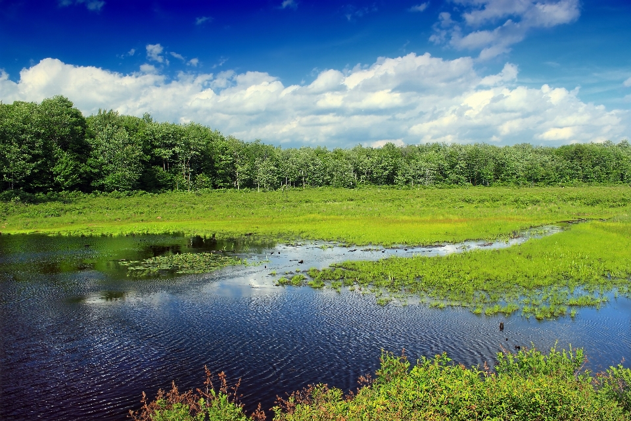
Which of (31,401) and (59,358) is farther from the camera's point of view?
(59,358)

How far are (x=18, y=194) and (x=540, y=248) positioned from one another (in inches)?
2640

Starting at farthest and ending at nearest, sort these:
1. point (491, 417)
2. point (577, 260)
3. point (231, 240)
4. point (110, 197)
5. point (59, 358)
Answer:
point (110, 197) → point (231, 240) → point (577, 260) → point (59, 358) → point (491, 417)

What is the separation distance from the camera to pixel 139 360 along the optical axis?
15.4 meters

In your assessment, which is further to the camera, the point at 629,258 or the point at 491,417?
the point at 629,258

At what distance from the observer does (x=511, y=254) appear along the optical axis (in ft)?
105

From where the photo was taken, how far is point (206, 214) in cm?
6269

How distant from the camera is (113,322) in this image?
63.3ft

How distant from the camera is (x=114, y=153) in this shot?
7888 cm

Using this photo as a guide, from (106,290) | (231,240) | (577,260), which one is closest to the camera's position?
(106,290)

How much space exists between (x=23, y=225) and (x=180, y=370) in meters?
48.0

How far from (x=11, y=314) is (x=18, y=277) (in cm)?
864

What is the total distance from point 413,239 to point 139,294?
25561 mm

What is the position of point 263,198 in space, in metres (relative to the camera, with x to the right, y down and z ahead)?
(-9.37, -2.18, 78.25)

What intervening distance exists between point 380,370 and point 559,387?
4716mm

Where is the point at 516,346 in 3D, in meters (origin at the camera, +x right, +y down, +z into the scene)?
(7.45, 5.06, 16.19)

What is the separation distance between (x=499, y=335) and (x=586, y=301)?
7.16 meters

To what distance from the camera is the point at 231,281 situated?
1055 inches

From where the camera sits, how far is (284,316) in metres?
20.3

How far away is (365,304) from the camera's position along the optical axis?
2167cm

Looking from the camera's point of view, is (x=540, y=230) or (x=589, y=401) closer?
(x=589, y=401)

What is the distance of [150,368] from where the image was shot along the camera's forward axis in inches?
583

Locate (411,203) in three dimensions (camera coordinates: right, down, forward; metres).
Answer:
(16.33, -1.18, 74.50)
